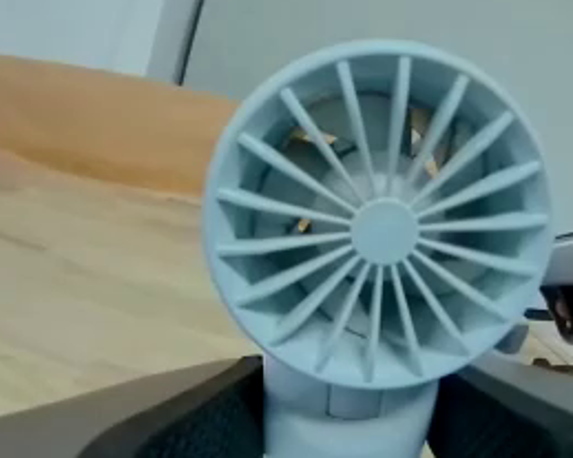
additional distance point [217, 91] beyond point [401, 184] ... 38.4 inches
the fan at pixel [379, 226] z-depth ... 2.8 inches
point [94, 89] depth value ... 30.9 inches
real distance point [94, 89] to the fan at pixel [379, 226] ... 37.7 inches
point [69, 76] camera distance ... 30.6 inches
